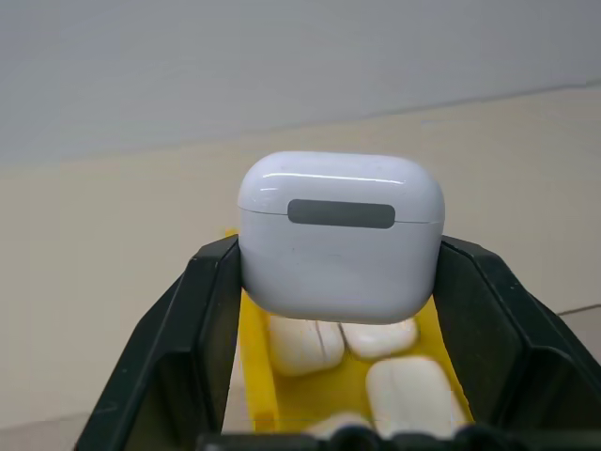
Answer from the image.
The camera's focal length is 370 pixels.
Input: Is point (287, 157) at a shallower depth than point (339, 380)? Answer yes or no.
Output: yes
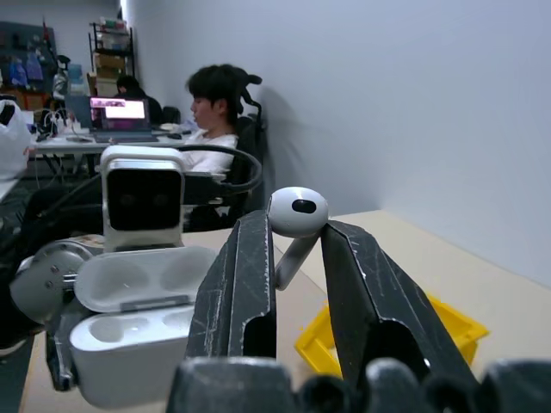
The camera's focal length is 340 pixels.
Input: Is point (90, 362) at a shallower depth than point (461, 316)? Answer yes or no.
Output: yes
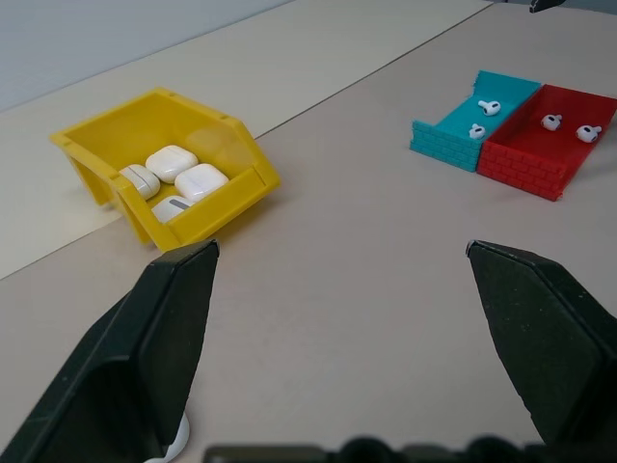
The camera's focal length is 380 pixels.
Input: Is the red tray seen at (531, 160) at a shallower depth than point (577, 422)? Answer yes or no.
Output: no
